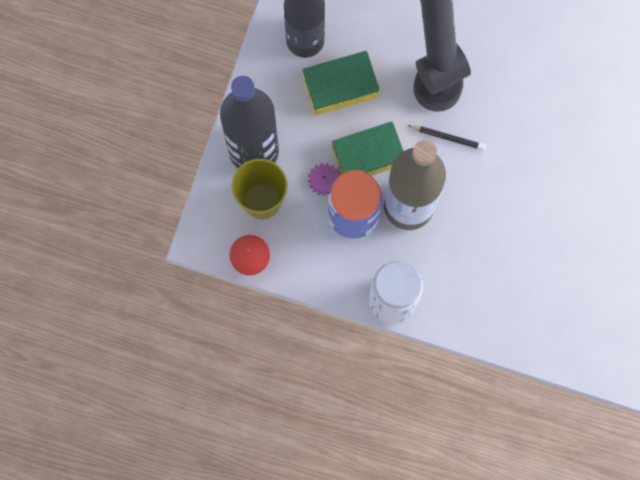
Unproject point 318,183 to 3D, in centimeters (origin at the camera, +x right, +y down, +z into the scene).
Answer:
(-0.2, -8.5, 195.0)

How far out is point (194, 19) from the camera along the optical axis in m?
2.993

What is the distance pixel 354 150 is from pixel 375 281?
0.797 feet

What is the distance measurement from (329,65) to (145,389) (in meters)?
1.112

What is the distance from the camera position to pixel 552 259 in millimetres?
1936

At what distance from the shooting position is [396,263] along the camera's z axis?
1.791 meters

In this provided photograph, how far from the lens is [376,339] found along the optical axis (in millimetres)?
2842

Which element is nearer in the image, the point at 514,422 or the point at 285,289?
the point at 285,289

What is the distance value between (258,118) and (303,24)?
192mm

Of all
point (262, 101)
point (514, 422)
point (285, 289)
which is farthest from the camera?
point (514, 422)

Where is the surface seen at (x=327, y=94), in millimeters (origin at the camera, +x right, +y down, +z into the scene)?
(11, -218, 1950)

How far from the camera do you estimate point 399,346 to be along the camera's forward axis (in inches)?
111.76

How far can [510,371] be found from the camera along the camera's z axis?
1912 mm

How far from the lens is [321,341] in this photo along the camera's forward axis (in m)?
2.841

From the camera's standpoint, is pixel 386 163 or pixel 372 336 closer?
pixel 386 163

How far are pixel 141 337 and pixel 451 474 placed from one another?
0.733 m

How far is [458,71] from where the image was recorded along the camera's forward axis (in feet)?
6.146
